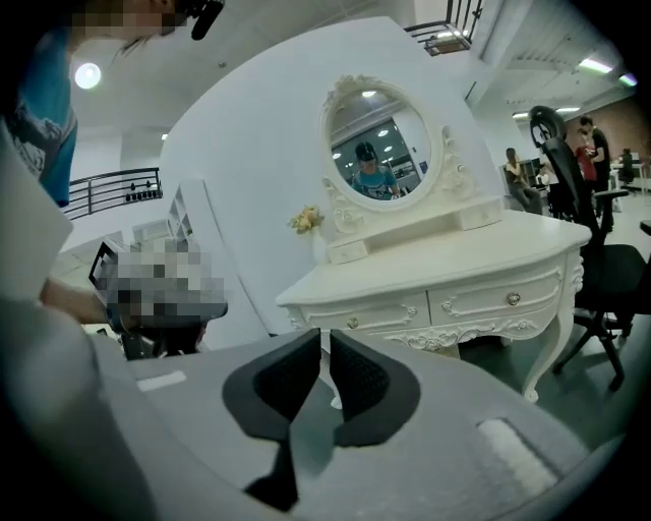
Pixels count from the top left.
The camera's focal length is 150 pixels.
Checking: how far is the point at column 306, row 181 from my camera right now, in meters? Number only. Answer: 0.773
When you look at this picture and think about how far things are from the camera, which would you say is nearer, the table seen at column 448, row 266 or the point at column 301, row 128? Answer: table seen at column 448, row 266
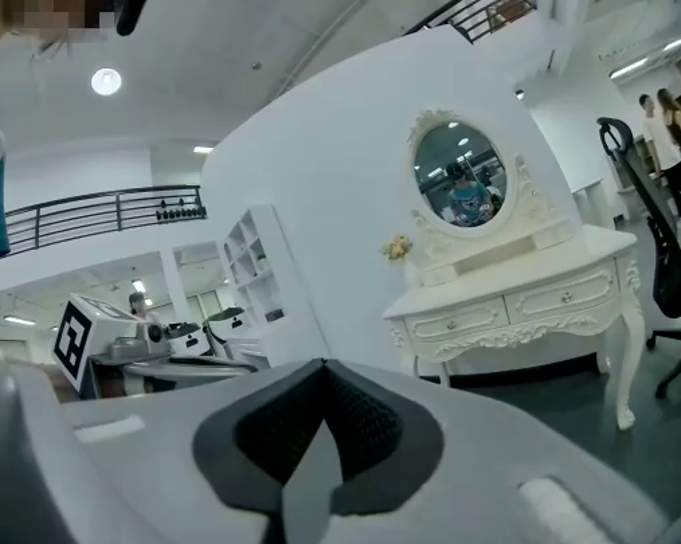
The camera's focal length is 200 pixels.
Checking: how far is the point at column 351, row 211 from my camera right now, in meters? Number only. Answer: 1.350
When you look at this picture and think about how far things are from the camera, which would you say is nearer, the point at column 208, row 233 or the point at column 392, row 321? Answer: point at column 392, row 321
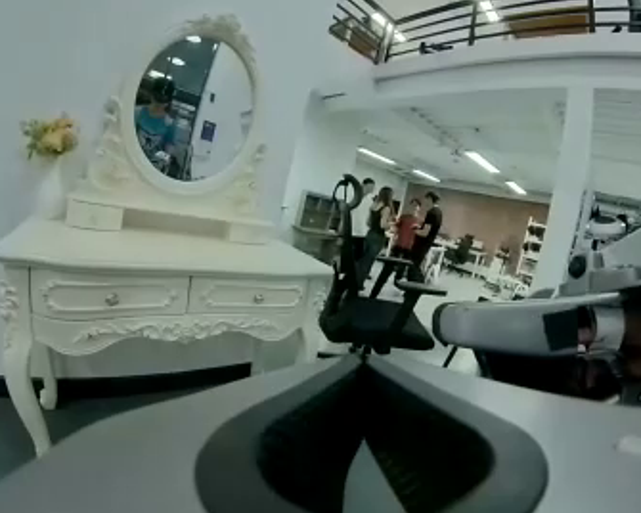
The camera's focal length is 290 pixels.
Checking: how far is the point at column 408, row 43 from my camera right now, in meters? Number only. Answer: 2.965
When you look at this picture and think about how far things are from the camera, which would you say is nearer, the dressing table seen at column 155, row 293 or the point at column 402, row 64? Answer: dressing table seen at column 155, row 293
